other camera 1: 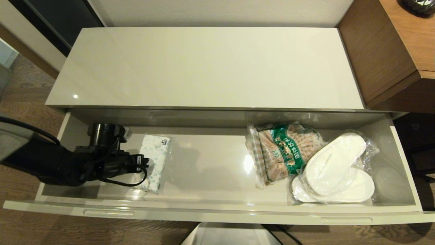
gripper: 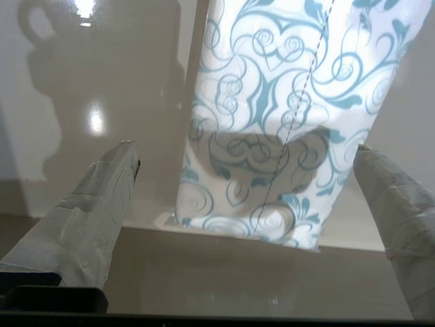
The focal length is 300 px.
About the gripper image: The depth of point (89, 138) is 0.205 metres.
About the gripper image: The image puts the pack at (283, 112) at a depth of 0.145 metres.
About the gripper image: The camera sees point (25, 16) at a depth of 0.169 metres.
